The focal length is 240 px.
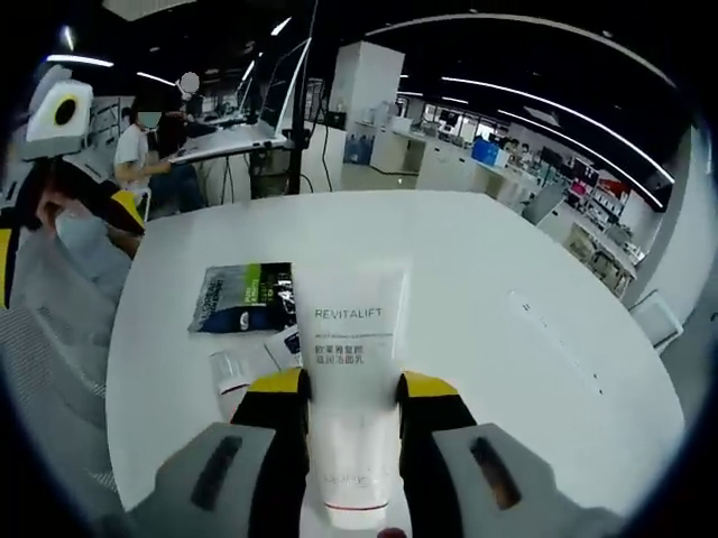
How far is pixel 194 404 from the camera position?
0.15 m

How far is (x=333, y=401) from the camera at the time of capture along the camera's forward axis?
0.10 meters

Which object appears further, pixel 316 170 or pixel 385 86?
pixel 385 86

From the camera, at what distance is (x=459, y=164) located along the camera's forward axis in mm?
2169

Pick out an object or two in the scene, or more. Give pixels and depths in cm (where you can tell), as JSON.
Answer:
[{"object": "sachet", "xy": [247, 297], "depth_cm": 25.8}, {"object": "white round table", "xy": [482, 280], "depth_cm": 36.7}, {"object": "thin clear strip", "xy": [550, 331]}, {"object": "white REVITALIFT tube", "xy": [350, 336], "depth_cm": 10.1}]

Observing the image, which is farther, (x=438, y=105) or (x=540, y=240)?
(x=438, y=105)

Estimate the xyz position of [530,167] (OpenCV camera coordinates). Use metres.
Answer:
(3.584, -2.105, 3.587)

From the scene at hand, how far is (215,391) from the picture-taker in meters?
0.17

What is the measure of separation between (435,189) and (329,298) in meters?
2.77

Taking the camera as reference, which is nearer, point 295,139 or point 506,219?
point 295,139

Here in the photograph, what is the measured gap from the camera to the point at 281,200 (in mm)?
496

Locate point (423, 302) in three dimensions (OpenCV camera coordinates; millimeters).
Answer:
(89, 44, 305)

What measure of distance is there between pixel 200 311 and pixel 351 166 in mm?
3709

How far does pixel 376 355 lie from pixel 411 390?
0.076 feet

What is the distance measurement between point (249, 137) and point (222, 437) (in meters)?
0.59

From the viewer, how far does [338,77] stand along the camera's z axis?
133.80 inches

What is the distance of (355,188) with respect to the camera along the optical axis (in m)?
2.66

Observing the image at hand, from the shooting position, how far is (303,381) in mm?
94
